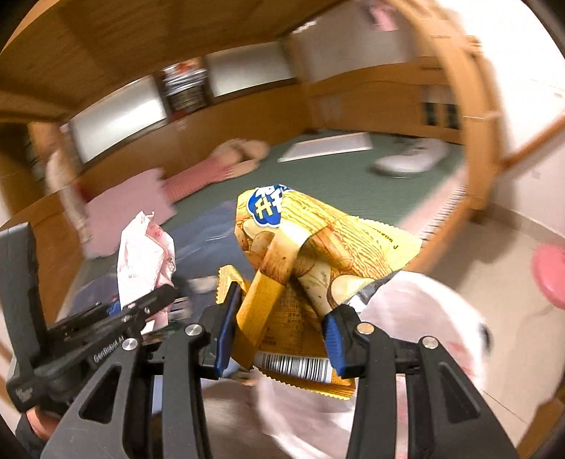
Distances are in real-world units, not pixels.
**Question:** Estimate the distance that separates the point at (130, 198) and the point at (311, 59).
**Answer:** Just about 1651 mm.

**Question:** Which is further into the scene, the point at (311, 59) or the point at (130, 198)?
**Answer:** the point at (311, 59)

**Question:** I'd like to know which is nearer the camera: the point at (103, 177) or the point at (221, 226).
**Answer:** Going with the point at (221, 226).

